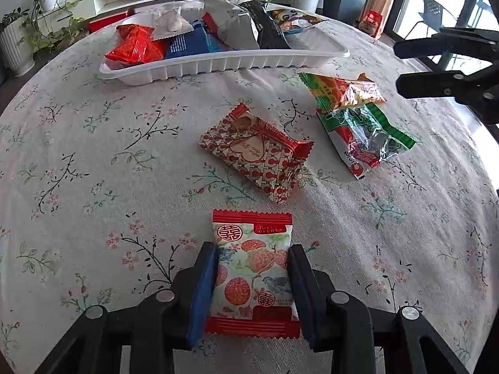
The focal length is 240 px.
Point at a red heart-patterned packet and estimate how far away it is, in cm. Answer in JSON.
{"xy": [255, 153], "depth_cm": 15.1}
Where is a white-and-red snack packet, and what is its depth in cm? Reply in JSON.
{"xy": [250, 272], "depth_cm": 10.7}
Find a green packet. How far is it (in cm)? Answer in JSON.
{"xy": [365, 135], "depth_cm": 18.1}
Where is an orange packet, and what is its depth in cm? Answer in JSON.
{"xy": [341, 90], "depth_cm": 18.3}
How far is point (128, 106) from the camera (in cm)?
19.1
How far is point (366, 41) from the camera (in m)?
0.355
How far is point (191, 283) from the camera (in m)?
0.085
